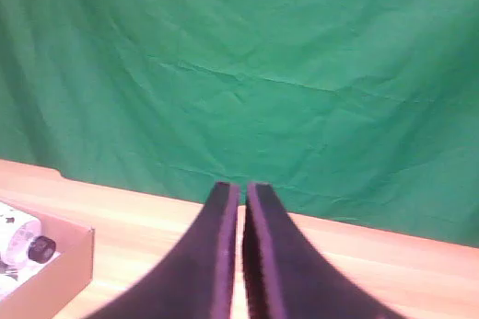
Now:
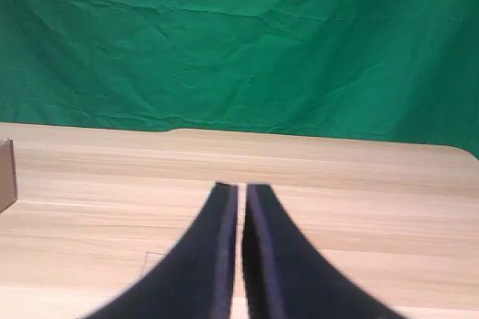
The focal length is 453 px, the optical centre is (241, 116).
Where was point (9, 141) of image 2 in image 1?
[92, 230]
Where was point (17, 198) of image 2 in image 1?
[92, 279]
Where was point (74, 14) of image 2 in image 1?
[160, 74]
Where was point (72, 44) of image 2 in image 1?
[155, 100]
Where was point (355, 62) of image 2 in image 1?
[431, 145]
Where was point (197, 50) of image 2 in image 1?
[270, 117]
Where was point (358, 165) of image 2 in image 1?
[424, 275]
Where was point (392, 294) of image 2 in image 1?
out of view
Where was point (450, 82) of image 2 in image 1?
out of view
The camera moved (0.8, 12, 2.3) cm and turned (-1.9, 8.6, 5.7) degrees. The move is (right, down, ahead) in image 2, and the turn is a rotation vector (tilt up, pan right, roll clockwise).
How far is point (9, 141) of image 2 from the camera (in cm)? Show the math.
Match in image 1: (92, 230)
Lens distortion: small
Without the rotation = (92, 230) rotated by (1.9, -8.6, -5.7) degrees = (26, 239)
Disparity in y = 239 - 141 = 98 px
Pixels from centre = 239 - 116 = 123 px
Depth = (focal length * move down - pixels from centre * move ahead) / disparity = (453 * 12 - 123 * 2.3) / 98 = (5436 - 282.9) / 98 = 5153.1 / 98 = 52.6 cm
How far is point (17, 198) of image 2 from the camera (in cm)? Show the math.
Match in image 1: (92, 279)
Lens distortion: small
Without the rotation = (92, 279) rotated by (1.9, -8.6, -5.7) degrees = (32, 290)
Disparity in y = 290 - 198 = 92 px
Pixels from centre = 290 - 116 = 174 px
Depth = (focal length * move down - pixels from centre * move ahead) / disparity = (453 * 12 - 174 * 2.3) / 92 = (5436 - 400.2) / 92 = 5035.8 / 92 = 54.7 cm
